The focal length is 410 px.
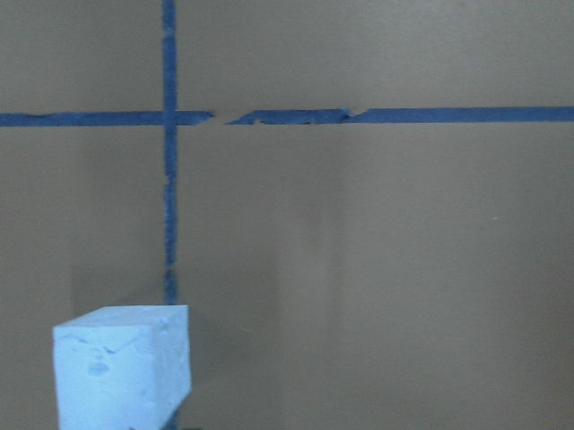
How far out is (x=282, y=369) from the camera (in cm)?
29.1

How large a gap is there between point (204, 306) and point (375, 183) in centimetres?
14.8

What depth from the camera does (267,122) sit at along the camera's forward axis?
0.291 metres

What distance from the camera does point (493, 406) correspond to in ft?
0.926

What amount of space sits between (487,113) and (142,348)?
0.875ft

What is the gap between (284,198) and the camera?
0.955 ft

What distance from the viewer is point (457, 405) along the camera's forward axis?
28.4 centimetres

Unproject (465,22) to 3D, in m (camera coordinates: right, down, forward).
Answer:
(0.121, -0.131, 0.284)

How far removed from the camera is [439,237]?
0.285m

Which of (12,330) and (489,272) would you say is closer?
(489,272)

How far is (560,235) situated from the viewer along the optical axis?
0.918 ft

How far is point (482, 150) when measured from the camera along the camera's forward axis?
11.14 inches

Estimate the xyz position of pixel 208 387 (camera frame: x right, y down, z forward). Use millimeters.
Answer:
(-57, 124, 295)

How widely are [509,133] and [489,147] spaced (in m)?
0.016

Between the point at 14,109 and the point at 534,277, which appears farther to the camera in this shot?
the point at 14,109

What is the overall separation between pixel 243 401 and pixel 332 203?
0.153 metres

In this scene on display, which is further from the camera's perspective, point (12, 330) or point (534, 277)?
point (12, 330)

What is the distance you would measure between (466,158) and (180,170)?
199 millimetres

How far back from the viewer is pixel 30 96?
0.990ft

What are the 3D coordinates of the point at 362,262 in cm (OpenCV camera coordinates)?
(5.2, 3.4, 28.8)

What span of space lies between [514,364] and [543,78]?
0.642 ft
